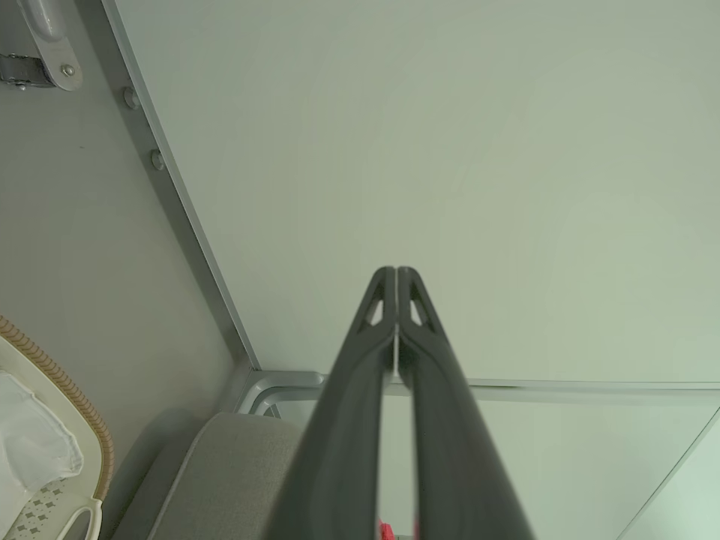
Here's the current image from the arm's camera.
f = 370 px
**Question:** Tell me the distance from the viewpoint to the point at (x=100, y=96).
**Answer:** 579 mm

**Question:** camera to the point at (x=259, y=349) distance pls
**Answer:** 913 mm

**Question:** In this picture, how far from the camera is the point at (x=410, y=75)?
**Answer:** 493 mm

**Question:** Find the depth of the point at (x=65, y=427).
**Answer:** 416 mm

**Question:** Can you measure the point at (x=36, y=258) to the point at (x=259, y=349)?
**Answer:** 504 mm

**Question:** Which is nearer in depth, the point at (x=569, y=334) or the point at (x=36, y=258)?
**Answer:** the point at (x=36, y=258)

